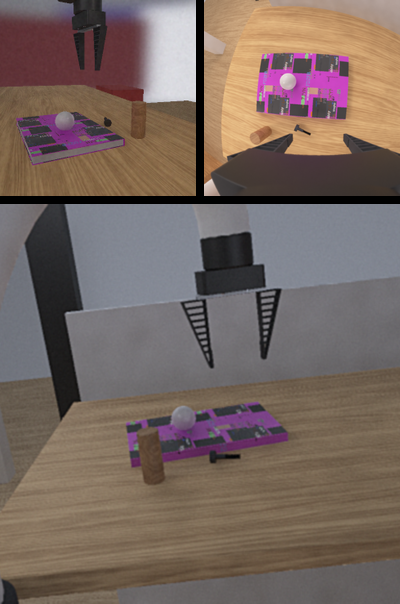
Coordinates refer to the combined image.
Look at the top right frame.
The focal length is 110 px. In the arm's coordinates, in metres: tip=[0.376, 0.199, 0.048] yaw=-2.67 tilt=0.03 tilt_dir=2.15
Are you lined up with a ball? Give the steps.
Ball: pixel (288, 81)
Going straight down, the gripper lands at: (318, 119)
Error right in the picture ≈ -0.066 m
Error up in the picture ≈ 0.094 m
Picture right, in the arm's axes = (cos(yaw), sin(yaw)) = (cos(-2.67), sin(-2.67)) = (-0.891, -0.454)
Picture up, in the arm's axes = (-sin(yaw), cos(yaw)) = (0.454, -0.891)
Move = error right * picture right + error up * picture up = -0.066 * (-0.891, -0.454) + 0.094 * (0.454, -0.891) = (0.101, -0.054) m
New position = tip + move = (0.376, 0.199) + (0.101, -0.054) = (0.477, 0.145) m
Length of the move = sqrt(0.101^2 + (-0.054)^2) = 0.115 m
Lined up (within 0.02 m)? 0.115 >= 0.02, so no
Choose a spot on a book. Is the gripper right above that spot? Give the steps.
Book: pixel (310, 88)
Going straight down, the gripper lands at: (318, 119)
Error right in the picture ≈ -0.019 m
Error up in the picture ≈ 0.082 m
Picture right, in the arm's axes = (cos(yaw), sin(yaw)) = (cos(-2.67), sin(-2.67)) = (-0.891, -0.454)
Picture up, in the arm's axes = (-sin(yaw), cos(yaw)) = (0.454, -0.891)
Move = error right * picture right + error up * picture up = -0.019 * (-0.891, -0.454) + 0.082 * (0.454, -0.891) = (0.054, -0.064) m
New position = tip + move = (0.376, 0.199) + (0.054, -0.064) = (0.430, 0.135) m
Length of the move = sqrt(0.054^2 + (-0.064)^2) = 0.084 m
Lined up (within 0.02 m)? 0.084 >= 0.02, so no
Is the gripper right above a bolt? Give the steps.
Bolt: pixel (301, 130)
Going straight down, the gripper lands at: (318, 119)
Error right in the picture ≈ -0.044 m
Error up in the picture ≈ -0.025 m
Picture right, in the arm's axes = (cos(yaw), sin(yaw)) = (cos(-2.67), sin(-2.67)) = (-0.891, -0.454)
Picture up, in the arm's axes = (-sin(yaw), cos(yaw)) = (0.454, -0.891)
Move = error right * picture right + error up * picture up = -0.044 * (-0.891, -0.454) + (-0.025) * (0.454, -0.891) = (0.028, 0.042) m
New position = tip + move = (0.376, 0.199) + (0.028, 0.042) = (0.404, 0.241) m
Length of the move = sqrt(0.028^2 + 0.042^2) = 0.050 m
Lined up (within 0.02 m)? 0.050 >= 0.02, so no
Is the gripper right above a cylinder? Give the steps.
Cylinder: pixel (260, 135)
Going straight down, the gripper lands at: (318, 119)
Error right in the picture ≈ -0.135 m
Error up in the picture ≈ -0.029 m
Picture right, in the arm's axes = (cos(yaw), sin(yaw)) = (cos(-2.67), sin(-2.67)) = (-0.891, -0.454)
Picture up, in the arm's axes = (-sin(yaw), cos(yaw)) = (0.454, -0.891)
Move = error right * picture right + error up * picture up = -0.135 * (-0.891, -0.454) + (-0.029) * (0.454, -0.891) = (0.107, 0.087) m
New position = tip + move = (0.376, 0.199) + (0.107, 0.087) = (0.483, 0.286) m
Length of the move = sqrt(0.107^2 + 0.087^2) = 0.138 m
Lined up (within 0.02 m)? 0.138 >= 0.02, so no
